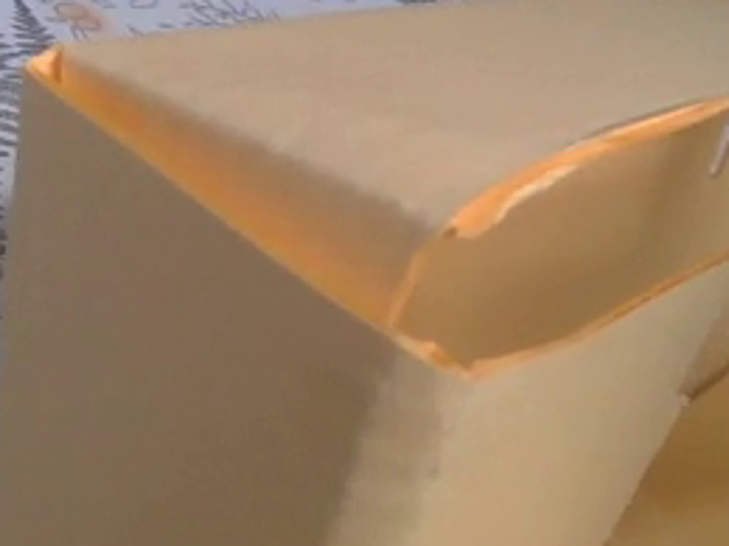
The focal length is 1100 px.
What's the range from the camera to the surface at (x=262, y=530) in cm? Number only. 7.3
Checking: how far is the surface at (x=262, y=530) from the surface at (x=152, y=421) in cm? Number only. 1.2
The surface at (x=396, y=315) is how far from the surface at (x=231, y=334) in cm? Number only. 1.3
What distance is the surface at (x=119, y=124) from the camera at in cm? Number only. 7.7
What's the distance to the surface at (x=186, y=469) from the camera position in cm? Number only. 7.7
